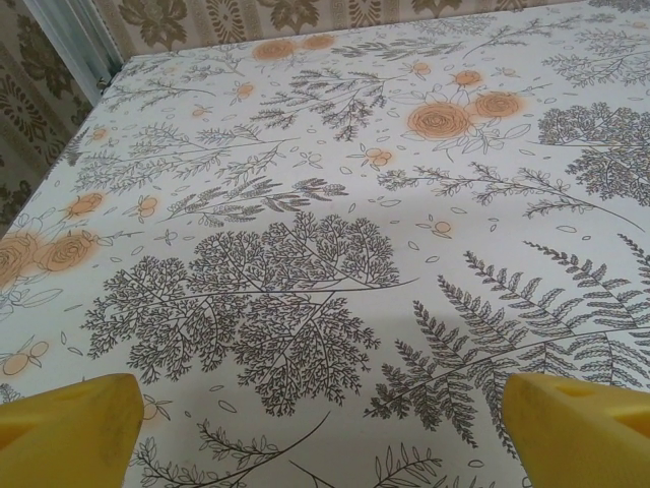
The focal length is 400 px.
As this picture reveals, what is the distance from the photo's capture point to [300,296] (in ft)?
0.618

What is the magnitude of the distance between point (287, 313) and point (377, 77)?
0.685 feet

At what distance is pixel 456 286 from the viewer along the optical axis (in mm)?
181

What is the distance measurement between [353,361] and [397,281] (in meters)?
0.044

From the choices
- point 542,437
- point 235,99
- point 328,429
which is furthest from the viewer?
point 235,99

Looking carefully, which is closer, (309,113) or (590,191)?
(590,191)

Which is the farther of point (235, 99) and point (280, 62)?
point (280, 62)

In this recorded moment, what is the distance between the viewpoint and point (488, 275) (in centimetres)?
18.2

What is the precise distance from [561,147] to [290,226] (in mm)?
163

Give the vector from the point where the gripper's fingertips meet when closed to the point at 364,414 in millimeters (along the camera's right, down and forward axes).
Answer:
(12, 31, 57)

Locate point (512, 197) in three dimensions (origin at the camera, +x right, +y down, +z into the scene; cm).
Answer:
(9.8, -2.5, 21.0)

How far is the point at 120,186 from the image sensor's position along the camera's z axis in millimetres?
261

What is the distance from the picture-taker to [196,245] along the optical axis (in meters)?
0.218

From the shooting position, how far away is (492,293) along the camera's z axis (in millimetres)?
176

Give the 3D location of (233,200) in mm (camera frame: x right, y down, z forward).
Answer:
(-57, -26, 237)

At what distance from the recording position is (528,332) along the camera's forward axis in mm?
163

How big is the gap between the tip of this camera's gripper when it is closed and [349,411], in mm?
66

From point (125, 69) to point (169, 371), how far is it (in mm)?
326

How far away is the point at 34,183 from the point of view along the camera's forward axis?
1.158 ft

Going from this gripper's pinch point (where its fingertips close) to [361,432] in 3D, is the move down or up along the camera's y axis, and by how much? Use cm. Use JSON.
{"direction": "down", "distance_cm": 3.6}

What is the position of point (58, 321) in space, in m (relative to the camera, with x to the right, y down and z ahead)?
(-0.136, 0.039, 0.198)

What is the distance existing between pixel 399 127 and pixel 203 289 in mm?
160

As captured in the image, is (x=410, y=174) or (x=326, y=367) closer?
(x=326, y=367)

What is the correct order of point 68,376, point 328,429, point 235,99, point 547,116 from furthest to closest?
point 235,99 > point 547,116 > point 68,376 > point 328,429

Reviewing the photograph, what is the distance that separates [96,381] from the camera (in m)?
0.082

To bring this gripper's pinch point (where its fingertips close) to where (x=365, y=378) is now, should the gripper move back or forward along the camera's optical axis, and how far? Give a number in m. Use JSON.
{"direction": "forward", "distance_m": 0.066}
